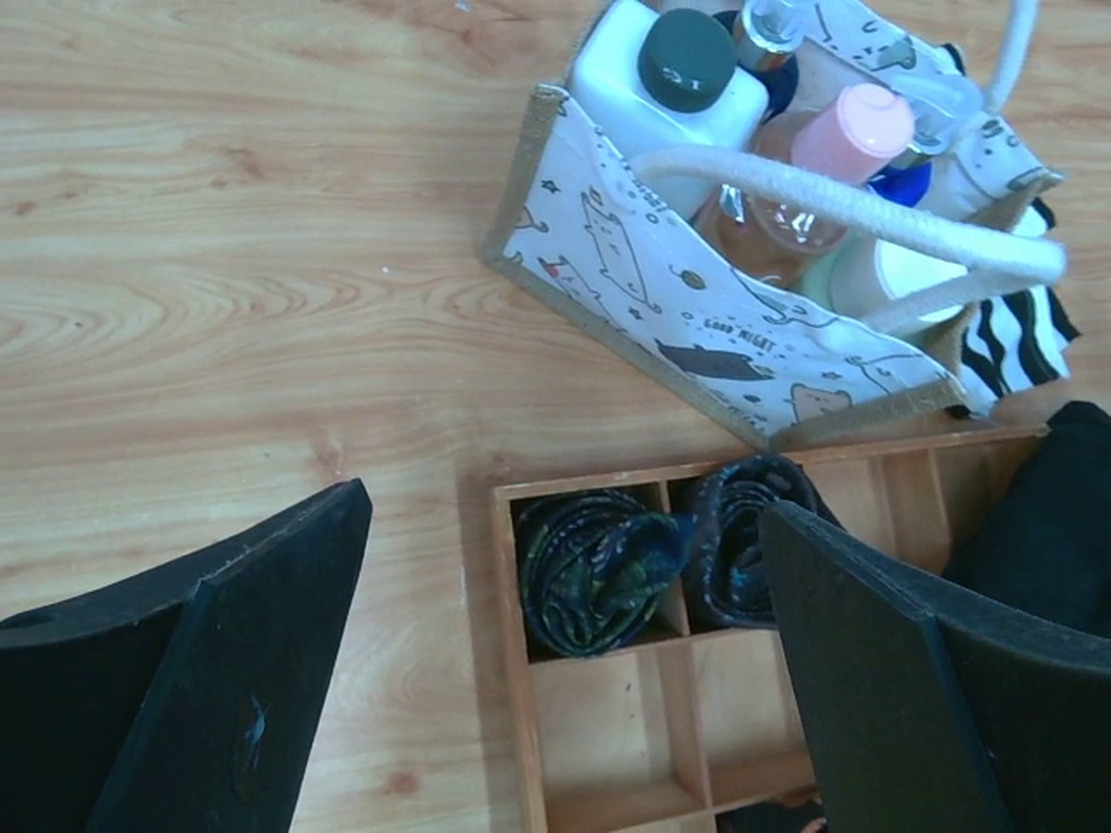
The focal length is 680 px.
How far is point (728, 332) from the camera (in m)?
0.315
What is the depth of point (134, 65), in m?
0.376
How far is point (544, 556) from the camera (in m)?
0.324
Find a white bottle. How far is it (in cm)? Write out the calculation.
Location: (657, 78)
Endpoints: (608, 135), (727, 34)
Size in the image = sqrt((727 - 608)^2 + (135 - 34)^2) = 156 px
Physical size: about 5.6 cm
Depth = focal length * physical size / size in the image = 680 * 5.6 / 156 = 24.4 cm
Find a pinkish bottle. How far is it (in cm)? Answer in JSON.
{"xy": [846, 139], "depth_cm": 22.9}
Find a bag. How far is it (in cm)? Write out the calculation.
Location: (785, 372)
Endpoints: (527, 289), (1031, 200)
Size in the image = sqrt((1031 - 527)^2 + (289 - 200)^2) = 512 px
Physical size: about 25.3 cm
Depth = focal length * physical size / size in the image = 680 * 25.3 / 512 = 33.6 cm
